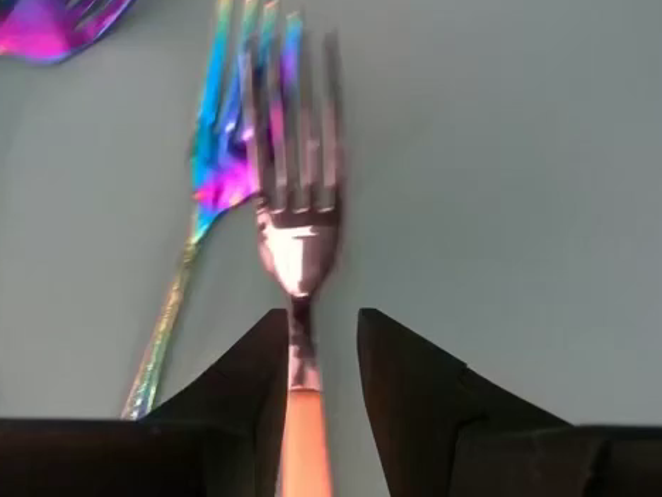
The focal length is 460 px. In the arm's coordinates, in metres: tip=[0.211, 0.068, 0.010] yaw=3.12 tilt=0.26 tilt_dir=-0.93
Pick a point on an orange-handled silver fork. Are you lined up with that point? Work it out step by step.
Orange-handled silver fork: at (297, 206)
Spot straight below the gripper: (327, 298)
Error right in the picture ≈ -0.009 m
Error up in the picture ≈ 0.028 m
Picture right, in the arm's axes = (cos(yaw), sin(yaw)) = (cos(3.12), sin(3.12)) = (-1.000, 0.022)
Picture up, in the arm's axes = (-sin(yaw), cos(yaw)) = (-0.022, -1.000)
Move = error right × picture right + error up × picture up = -0.009 × (-1.000, 0.022) + 0.028 × (-0.022, -1.000) = (0.008, -0.028) m
New position = tip + move = (0.211, 0.068) + (0.008, -0.028) = (0.219, 0.040) m
Distance to move = √(0.008² + (-0.028)²) = 0.029 m
Lined up (within 0.02 m)? 0.029 ≥ 0.02, so no
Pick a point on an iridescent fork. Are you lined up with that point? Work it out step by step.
Iridescent fork: at (50, 21)
Spot straight below the gripper: (327, 298)
Error right in the picture ≈ -0.080 m
Error up in the picture ≈ 0.080 m
Picture right, in the arm's axes = (cos(yaw), sin(yaw)) = (cos(3.12), sin(3.12)) = (-1.000, 0.022)
Picture up, in the arm's axes = (-sin(yaw), cos(yaw)) = (-0.022, -1.000)
Move = error right × picture right + error up × picture up = -0.080 × (-1.000, 0.022) + 0.080 × (-0.022, -1.000) = (0.078, -0.082) m
New position = tip + move = (0.211, 0.068) + (0.078, -0.082) = (0.289, -0.014) m
Distance to move = √(0.078² + (-0.082)²) = 0.113 m
Lined up (within 0.02 m)? 0.113 ≥ 0.02, so no
